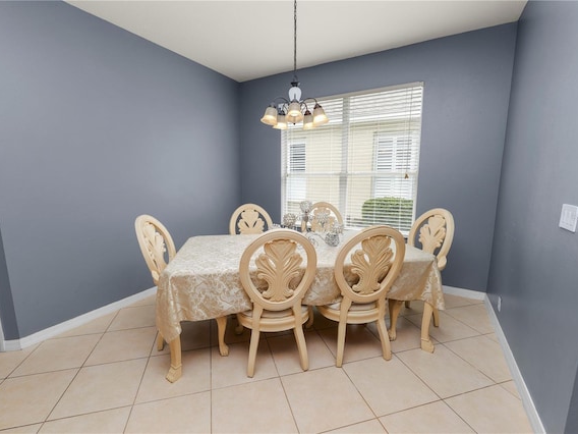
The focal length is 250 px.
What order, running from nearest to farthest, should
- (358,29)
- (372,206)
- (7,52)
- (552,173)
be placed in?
(552,173) → (7,52) → (358,29) → (372,206)

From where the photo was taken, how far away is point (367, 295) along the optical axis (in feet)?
5.46

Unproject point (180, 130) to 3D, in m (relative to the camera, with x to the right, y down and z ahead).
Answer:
(-1.28, -1.01, 2.96)

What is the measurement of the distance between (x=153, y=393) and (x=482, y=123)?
137 inches

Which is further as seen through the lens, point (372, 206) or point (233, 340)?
point (372, 206)

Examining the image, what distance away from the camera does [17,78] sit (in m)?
1.75

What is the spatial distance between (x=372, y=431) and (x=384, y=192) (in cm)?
238

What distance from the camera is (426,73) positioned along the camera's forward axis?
269 centimetres

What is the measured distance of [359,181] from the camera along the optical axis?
322 cm

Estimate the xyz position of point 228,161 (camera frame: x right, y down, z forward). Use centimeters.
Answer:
(-88, -80, 367)

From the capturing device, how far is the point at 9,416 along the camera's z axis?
1.33 m

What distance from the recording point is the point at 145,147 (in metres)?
2.61

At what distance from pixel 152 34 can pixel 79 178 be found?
157 cm

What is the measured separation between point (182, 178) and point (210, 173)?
44 cm

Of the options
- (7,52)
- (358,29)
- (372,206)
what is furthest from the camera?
(372,206)

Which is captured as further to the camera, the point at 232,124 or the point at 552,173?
the point at 232,124

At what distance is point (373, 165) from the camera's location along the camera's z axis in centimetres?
310

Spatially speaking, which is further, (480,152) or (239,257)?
(480,152)

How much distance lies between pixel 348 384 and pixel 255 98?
354 centimetres

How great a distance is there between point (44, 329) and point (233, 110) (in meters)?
3.19

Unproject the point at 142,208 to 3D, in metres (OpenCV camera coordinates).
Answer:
(-1.54, -0.09, 2.64)

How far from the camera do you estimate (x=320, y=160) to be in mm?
3418

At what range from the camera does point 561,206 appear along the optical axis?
1.26 m
